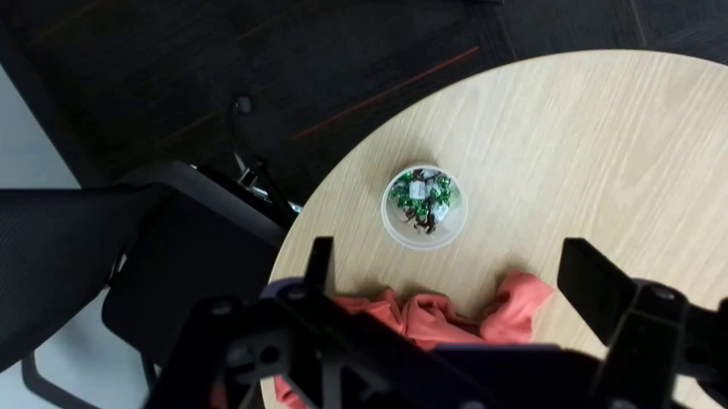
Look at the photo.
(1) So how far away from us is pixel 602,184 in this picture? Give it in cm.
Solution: Its depth is about 54.3 centimetres.
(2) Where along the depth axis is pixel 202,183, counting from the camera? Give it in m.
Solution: Its depth is about 0.682 metres.
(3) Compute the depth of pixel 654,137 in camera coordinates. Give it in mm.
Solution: Roughly 521 millimetres from the viewpoint.
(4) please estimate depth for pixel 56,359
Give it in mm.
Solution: 1028 millimetres, roughly.
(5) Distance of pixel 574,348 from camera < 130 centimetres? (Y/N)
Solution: Y.
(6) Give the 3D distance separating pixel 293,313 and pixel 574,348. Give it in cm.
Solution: Around 60.5 centimetres, point to point.
